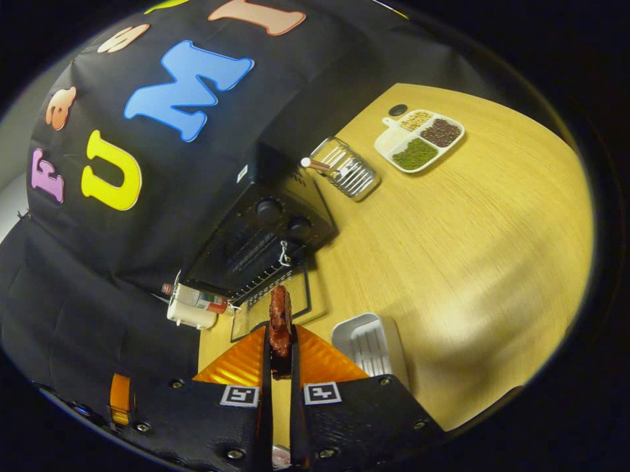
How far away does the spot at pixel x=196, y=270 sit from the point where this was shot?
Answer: approximately 38.3 cm
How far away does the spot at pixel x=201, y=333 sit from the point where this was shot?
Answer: approximately 66.3 cm
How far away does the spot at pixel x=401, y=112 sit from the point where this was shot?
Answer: approximately 38.0 cm
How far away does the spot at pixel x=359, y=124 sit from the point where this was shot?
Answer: approximately 50.9 cm
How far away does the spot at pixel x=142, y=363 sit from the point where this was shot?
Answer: approximately 66.3 cm
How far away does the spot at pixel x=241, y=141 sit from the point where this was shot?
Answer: approximately 55.2 cm
